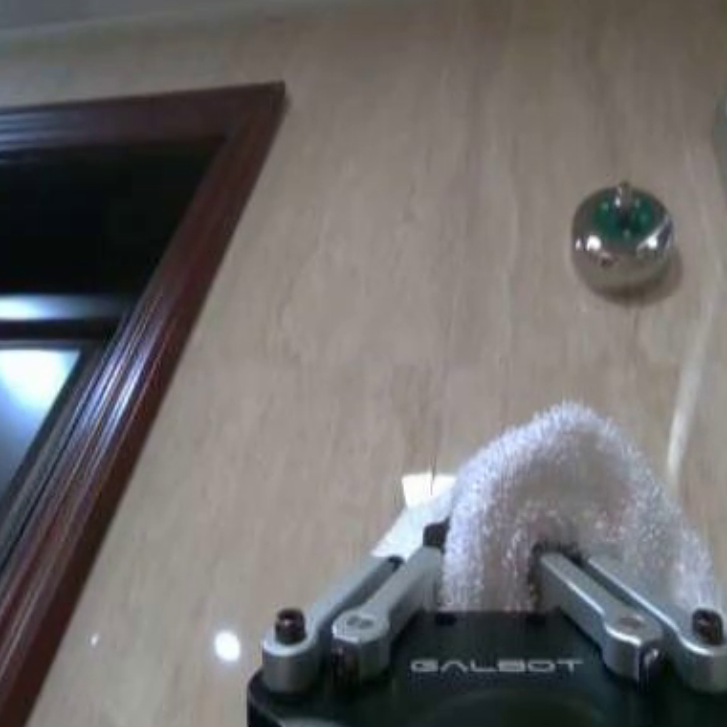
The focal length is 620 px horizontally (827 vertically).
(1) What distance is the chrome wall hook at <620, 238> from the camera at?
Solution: ~0.519 meters
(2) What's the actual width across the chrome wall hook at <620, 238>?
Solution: ~0.082 meters
